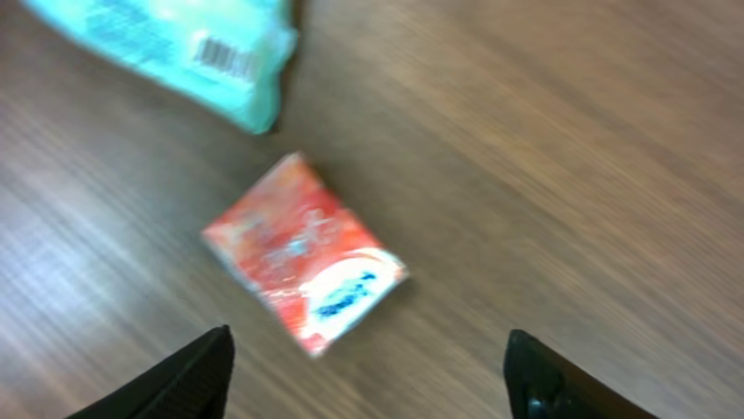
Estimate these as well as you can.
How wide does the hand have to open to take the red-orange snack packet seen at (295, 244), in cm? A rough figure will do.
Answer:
7 cm wide.
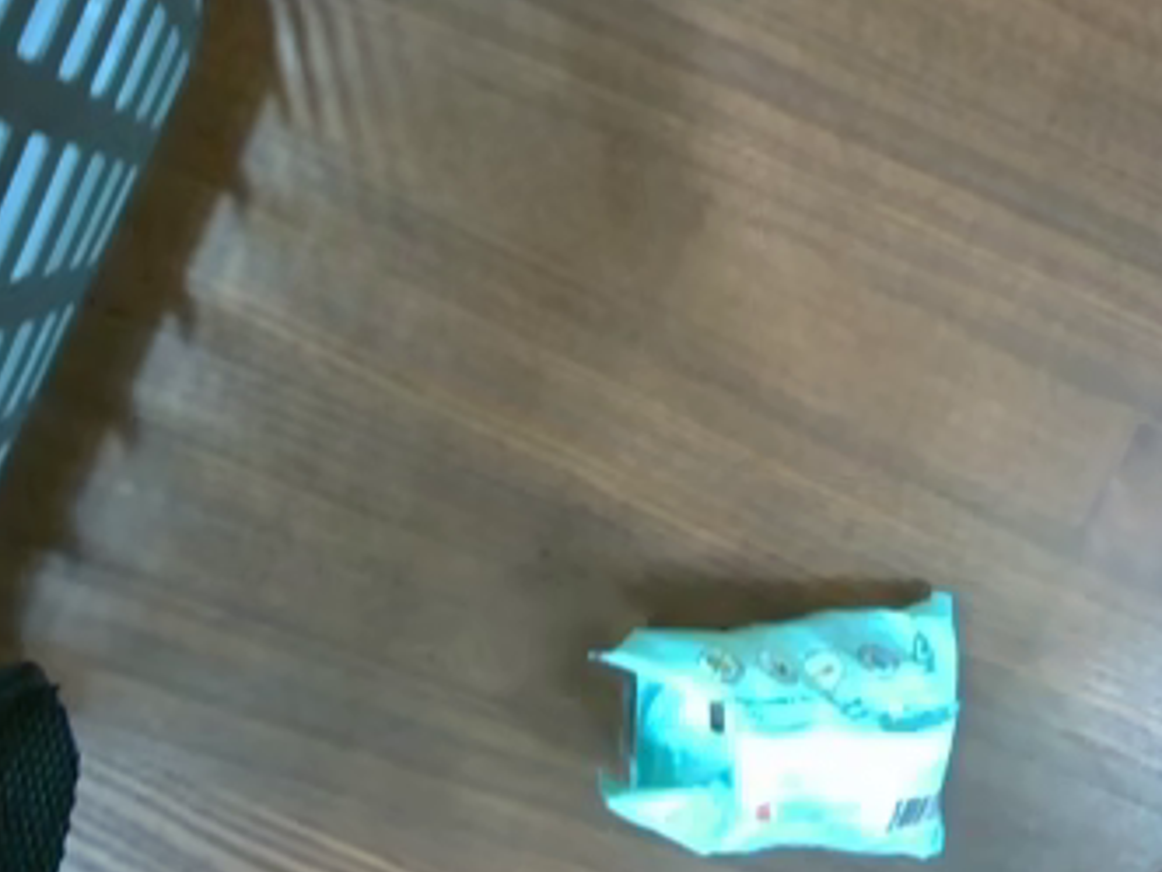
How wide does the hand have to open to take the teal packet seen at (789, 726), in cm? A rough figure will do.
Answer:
6 cm wide.
